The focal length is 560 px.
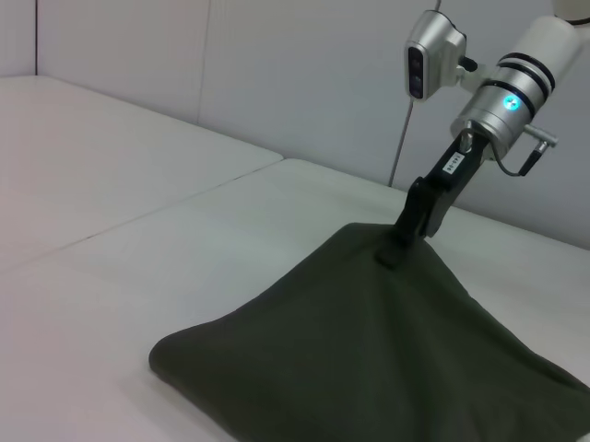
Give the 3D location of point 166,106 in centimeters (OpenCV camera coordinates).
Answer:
(-23.2, -22.5, 107.2)

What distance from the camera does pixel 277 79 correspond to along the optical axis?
3.132 feet

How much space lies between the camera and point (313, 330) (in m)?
0.49

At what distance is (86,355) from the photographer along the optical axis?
413 millimetres

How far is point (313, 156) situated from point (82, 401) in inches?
26.23

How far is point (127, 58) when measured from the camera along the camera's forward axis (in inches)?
42.34

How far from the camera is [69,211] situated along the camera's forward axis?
0.62 meters

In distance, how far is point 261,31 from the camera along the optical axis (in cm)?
94.1

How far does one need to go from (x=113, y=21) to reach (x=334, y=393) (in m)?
0.89

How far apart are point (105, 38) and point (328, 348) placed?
0.85 meters

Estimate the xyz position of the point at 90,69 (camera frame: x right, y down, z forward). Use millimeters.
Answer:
(-391, -307, 1120)

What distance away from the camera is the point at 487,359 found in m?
0.49

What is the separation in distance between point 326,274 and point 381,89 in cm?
41.5

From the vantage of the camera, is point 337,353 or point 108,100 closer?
point 337,353

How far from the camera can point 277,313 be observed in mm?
504

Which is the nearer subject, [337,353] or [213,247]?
[337,353]

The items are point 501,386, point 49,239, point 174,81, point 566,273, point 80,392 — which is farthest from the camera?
point 174,81
